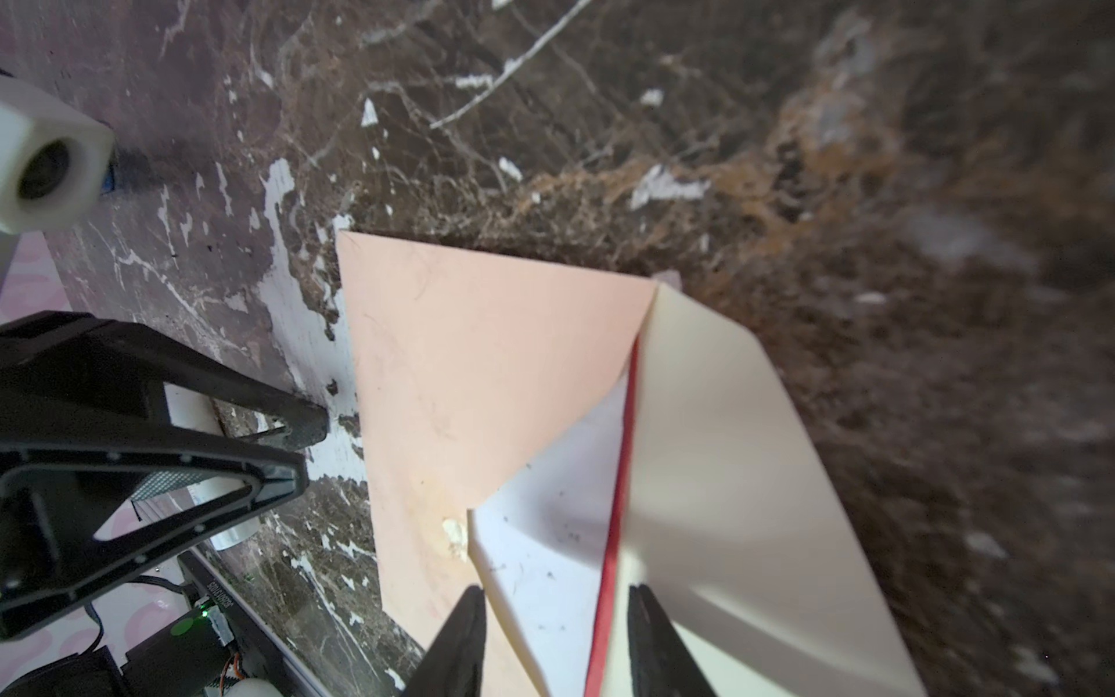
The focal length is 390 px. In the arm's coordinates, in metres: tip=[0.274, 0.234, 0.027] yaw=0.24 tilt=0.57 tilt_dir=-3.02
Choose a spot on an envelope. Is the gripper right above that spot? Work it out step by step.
Envelope: pixel (590, 453)
Going straight down, the gripper lands at: (574, 536)
Offset right in the picture: about 0.002 m
Offset up in the picture: about 0.024 m
Picture right, in the arm's axes = (cos(yaw), sin(yaw)) = (cos(0.24), sin(0.24)) = (0.971, 0.238)
Picture up, in the arm's axes = (-sin(yaw), cos(yaw)) = (-0.238, 0.971)
Move = offset right * picture right + offset up * picture up = 0.002 * (0.971, 0.238) + 0.024 * (-0.238, 0.971) = (-0.004, 0.024) m
New position = tip + move = (0.274, 0.234) + (-0.004, 0.024) = (0.270, 0.258) m
Distance to move = sqrt((-0.004)^2 + 0.024^2) = 0.024 m
Lined up (within 0.02 m)? 0.024 >= 0.02, so no
